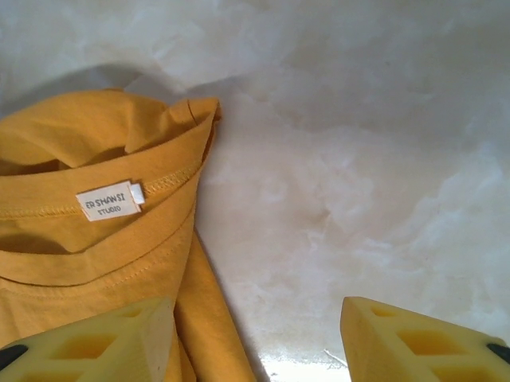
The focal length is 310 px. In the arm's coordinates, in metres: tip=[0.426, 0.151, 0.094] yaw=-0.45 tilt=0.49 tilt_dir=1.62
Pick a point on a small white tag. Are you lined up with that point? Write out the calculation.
Small white tag: at (108, 202)
Spot straight below the gripper: (292, 254)
Error right in the image ≈ -0.093 m
Error up in the image ≈ 0.029 m
Image right, in the arm's axes = (cos(yaw), sin(yaw)) = (cos(-0.45), sin(-0.45)) = (0.900, -0.435)
Image up, in the arm's axes = (-sin(yaw), cos(yaw)) = (0.435, 0.900)
Move = error right · image right + error up · image up = -0.093 · (0.900, -0.435) + 0.029 · (0.435, 0.900) = (-0.071, 0.067) m
Goal = tip + move = (0.426, 0.151) + (-0.071, 0.067) = (0.355, 0.218) m
Length of the move = √((-0.071)² + 0.067²) = 0.098 m
Lined up (within 0.02 m)? 0.098 ≥ 0.02, so no
